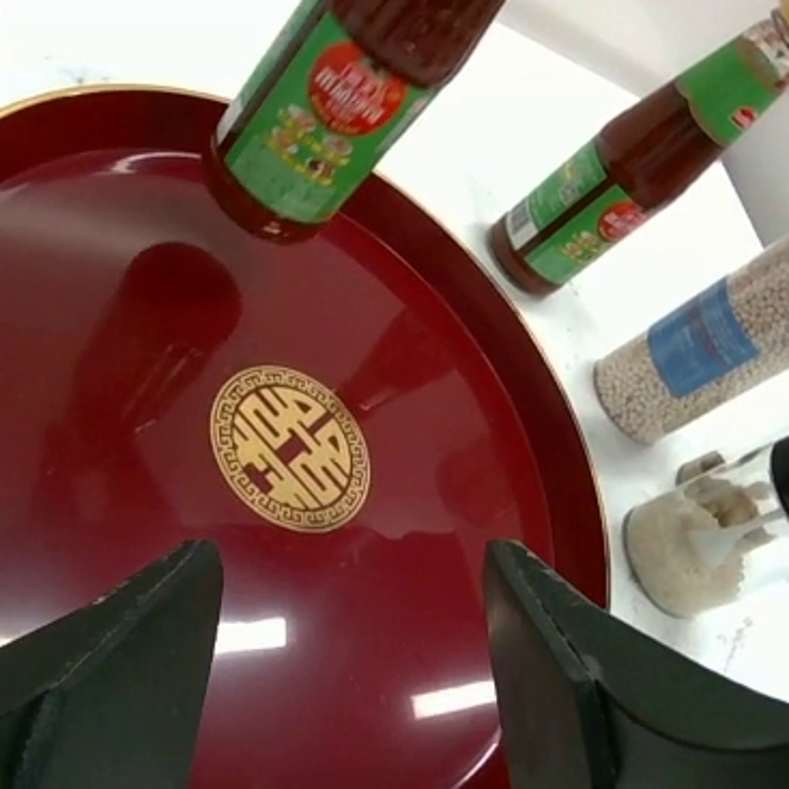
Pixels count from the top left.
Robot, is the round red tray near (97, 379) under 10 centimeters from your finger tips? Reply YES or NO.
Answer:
NO
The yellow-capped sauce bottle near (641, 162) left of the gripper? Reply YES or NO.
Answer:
NO
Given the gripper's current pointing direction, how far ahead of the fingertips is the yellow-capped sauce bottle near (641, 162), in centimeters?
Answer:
I'd say 29.0 centimeters.
